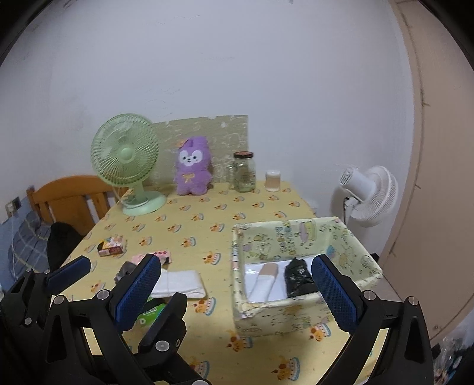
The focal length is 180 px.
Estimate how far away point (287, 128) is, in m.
0.70
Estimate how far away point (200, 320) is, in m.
0.24
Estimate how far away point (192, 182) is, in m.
0.65
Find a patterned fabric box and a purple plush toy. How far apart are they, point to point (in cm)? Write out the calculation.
Patterned fabric box: at (299, 322), depth ≈ 19.4 cm
Purple plush toy: at (193, 170), depth ≈ 64.5 cm
Gap in the image plane ≈ 36.8 cm
Depth gap = 64.5 - 19.4 = 45.1 cm
Distance = √(gap in the image plane² + depth gap²) = √(36.8² + 45.1²) = 58.2 cm
